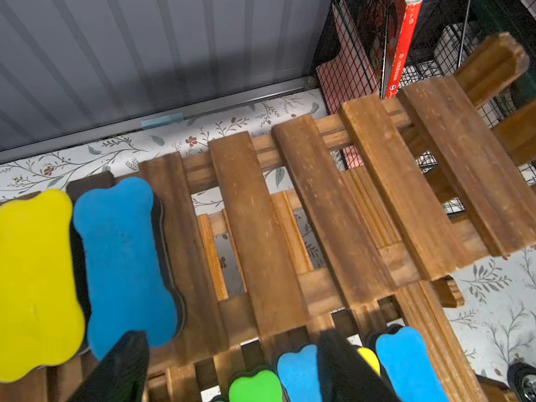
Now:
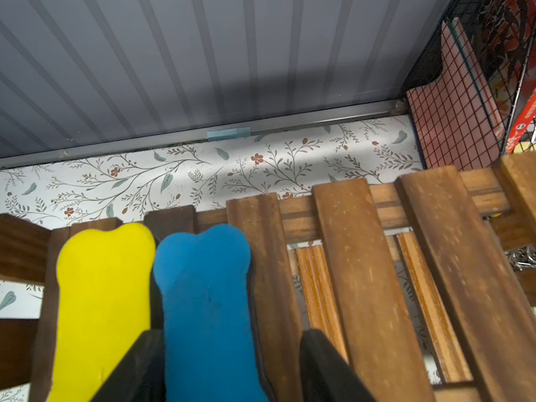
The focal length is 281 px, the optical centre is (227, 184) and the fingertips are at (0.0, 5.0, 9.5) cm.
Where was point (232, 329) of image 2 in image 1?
[142, 252]
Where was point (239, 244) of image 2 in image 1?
[144, 189]
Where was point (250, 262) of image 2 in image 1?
[155, 204]
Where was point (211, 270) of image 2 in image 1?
[122, 212]
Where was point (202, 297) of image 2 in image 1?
[116, 234]
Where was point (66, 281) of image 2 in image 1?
out of view
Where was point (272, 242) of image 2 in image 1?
[177, 189]
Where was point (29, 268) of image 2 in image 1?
out of view
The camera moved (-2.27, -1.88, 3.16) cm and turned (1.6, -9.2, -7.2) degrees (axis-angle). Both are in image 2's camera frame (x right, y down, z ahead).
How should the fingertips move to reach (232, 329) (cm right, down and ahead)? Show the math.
Same point in image 1: (142, 252)
Lens distortion: small
With the camera's turn undone = (142, 252) rotated by (-1.6, 9.2, 7.2) degrees = (181, 250)
Shift in y = 250 - 329 = -79 px
Pixels from centre = 250 - 184 = 66 px
Depth = (focal length * move down - pixels from centre * move ahead) / shift = (281 * (-1.88) - 66 * 3.16) / (-79) = (-528.28 - 208.56) / (-79) = -736.84 / (-79) = 9.3 cm
Right of the camera ≈ 0.1 cm
Down from the camera ≈ 4.5 cm
Offset = (right, down, depth) - fingertips = (0.1, 4.5, 9.3) - (0.0, 5.0, 9.5) = (0.1, -0.5, -0.2) cm
If I closed now, would that point be between the fingertips? yes
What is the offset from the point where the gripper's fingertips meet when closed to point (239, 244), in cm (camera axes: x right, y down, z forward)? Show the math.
Same point in image 1: (144, 189)
Lens distortion: small
With the camera's turn undone = (144, 189) rotated by (-1.6, 9.2, 7.2) degrees = (191, 189)
Shift in y = 189 - 244 = -55 px
Pixels from centre = 189 - 184 = 5 px
Depth = (focal length * move down - pixels from centre * move ahead) / shift = (281 * (-1.88) - 5 * 3.16) / (-55) = (-528.28 - 15.8) / (-55) = -544.08 / (-55) = 9.9 cm
Right of the camera = (x - centre x) * depth / focal length = (239 - 227) * 9.9 / 281 = 0.4 cm
Down from the camera = (y - centre y) * depth / focal length = (244 - 184) * 9.9 / 281 = 2.1 cm
Offset = (right, down, depth) - fingertips = (0.4, 2.1, 9.9) - (0.0, 5.0, 9.5) = (0.4, -2.9, 0.4) cm
If I closed now, would that point be between the fingertips? no
